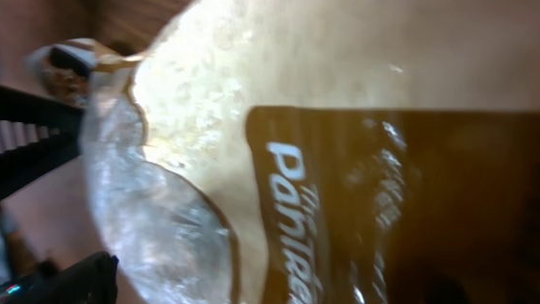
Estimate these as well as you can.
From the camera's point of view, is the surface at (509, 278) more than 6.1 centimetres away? Yes.
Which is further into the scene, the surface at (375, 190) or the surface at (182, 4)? surface at (182, 4)
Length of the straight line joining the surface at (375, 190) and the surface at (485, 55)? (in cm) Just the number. 4.4
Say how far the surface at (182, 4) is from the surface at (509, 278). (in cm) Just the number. 15.4
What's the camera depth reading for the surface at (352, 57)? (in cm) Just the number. 8.9
